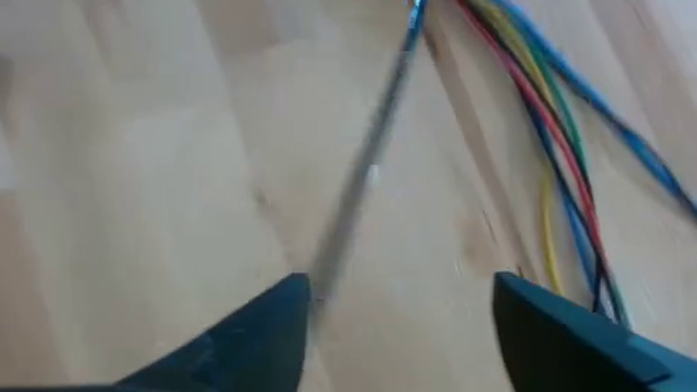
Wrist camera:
Please report the distance between the lens and the spot at (x=523, y=107). (Unit: metres) Roughly is fine.
Answer: 0.20 m
Estimate how far from the lens the grey strip at pixel (x=363, y=173) is. (Unit: metres) Roughly is fine.
Answer: 0.19 m
Give an estimate of the distance between the grey strip at pixel (x=363, y=173) and the spot at (x=272, y=59). (Unit: metres) Roughly is fine.
Answer: 0.06 m
depth of the spot at (x=415, y=64)
(Unit: metres) Roughly is fine.
Answer: 0.20 m
Checking: how far is the spot at (x=253, y=197) from my camera right now, in metres? Roughly is fine.
Answer: 0.18 m
How far away from the viewer does the spot at (x=71, y=196) sit, in metres? Roughly is fine.
Answer: 0.18 m
Compare the spot at (x=12, y=383) with the spot at (x=497, y=41): which one is closer to the camera?
Answer: The spot at (x=12, y=383)
